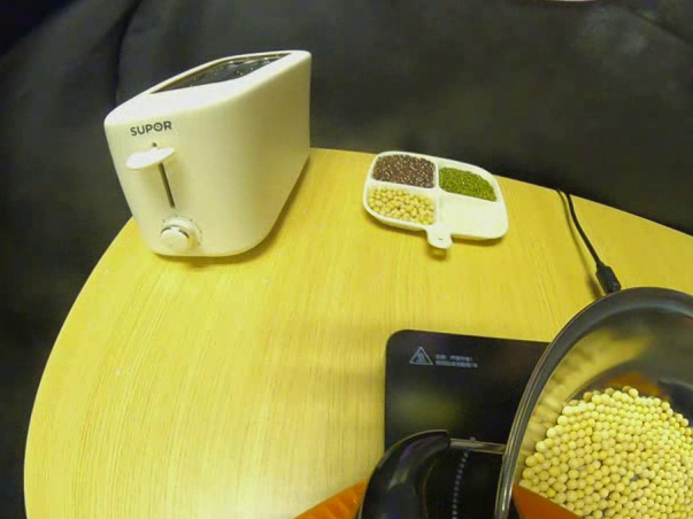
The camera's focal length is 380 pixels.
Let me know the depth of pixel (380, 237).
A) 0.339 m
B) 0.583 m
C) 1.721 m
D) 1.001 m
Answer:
A
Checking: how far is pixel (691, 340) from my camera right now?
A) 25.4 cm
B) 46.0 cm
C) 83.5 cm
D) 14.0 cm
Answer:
D
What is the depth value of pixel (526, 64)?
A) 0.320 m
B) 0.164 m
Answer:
A
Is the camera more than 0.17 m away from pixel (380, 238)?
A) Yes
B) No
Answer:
A
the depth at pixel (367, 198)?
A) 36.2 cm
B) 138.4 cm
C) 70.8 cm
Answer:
A
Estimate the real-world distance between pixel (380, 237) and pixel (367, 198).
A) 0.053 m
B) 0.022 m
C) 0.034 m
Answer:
A
